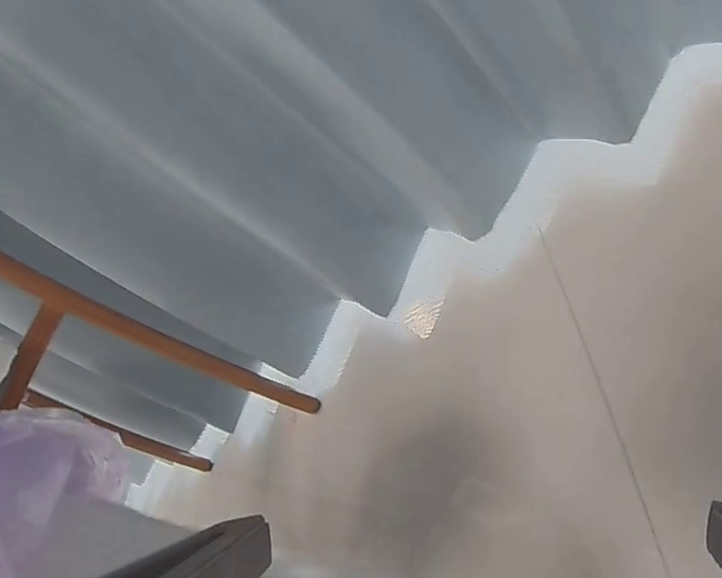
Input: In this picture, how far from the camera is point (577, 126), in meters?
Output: From the viewpoint of this photo, point (577, 126) is 0.500 meters away.
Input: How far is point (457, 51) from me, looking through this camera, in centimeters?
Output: Point (457, 51) appears at a camera distance of 47.1 centimeters.
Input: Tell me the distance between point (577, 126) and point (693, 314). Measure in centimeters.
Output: Between point (577, 126) and point (693, 314), the distance is 27.2 centimeters.
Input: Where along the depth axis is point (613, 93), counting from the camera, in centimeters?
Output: Point (613, 93) appears at a camera distance of 42.7 centimeters.
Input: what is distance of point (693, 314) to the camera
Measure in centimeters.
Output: The camera is separated from point (693, 314) by 34.1 centimeters.
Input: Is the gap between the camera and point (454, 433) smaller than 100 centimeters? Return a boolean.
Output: True
